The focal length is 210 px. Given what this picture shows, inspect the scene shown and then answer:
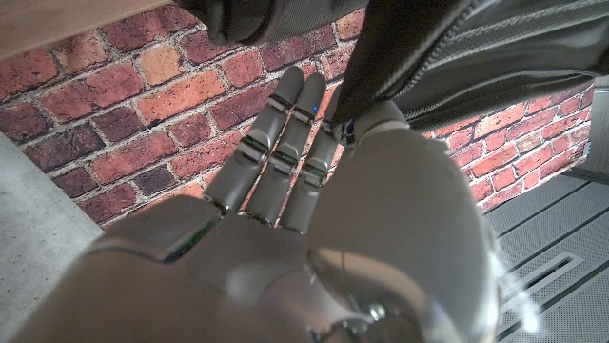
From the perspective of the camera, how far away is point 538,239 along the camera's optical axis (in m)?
1.298

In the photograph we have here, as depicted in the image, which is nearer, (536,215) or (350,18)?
(350,18)

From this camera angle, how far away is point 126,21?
0.430 m

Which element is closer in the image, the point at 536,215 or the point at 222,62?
the point at 222,62

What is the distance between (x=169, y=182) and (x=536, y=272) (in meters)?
1.839

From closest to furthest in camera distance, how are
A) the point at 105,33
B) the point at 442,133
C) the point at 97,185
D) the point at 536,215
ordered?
the point at 105,33
the point at 97,185
the point at 442,133
the point at 536,215

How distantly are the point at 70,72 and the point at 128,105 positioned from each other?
103 mm

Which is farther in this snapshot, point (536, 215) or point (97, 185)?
point (536, 215)

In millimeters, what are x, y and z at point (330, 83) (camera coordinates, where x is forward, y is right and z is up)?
(549, 58, 230)

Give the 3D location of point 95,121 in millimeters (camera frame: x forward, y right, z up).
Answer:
(468, -471, 118)

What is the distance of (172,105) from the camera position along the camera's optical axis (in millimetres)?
496

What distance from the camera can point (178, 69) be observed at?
1.565ft

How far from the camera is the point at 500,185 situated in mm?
782

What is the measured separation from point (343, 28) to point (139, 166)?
58.8 centimetres

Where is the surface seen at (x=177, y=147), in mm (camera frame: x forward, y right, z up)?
(528, -327, 74)

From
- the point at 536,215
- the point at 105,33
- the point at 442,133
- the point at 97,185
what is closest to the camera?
the point at 105,33

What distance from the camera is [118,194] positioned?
0.526 metres

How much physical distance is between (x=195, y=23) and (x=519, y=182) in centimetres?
114.0

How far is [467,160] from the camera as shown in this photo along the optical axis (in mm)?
718

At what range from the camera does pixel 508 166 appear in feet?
2.511

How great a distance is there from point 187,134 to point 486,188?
38.92 inches

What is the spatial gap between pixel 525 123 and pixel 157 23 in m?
1.108

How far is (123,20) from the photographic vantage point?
427 millimetres
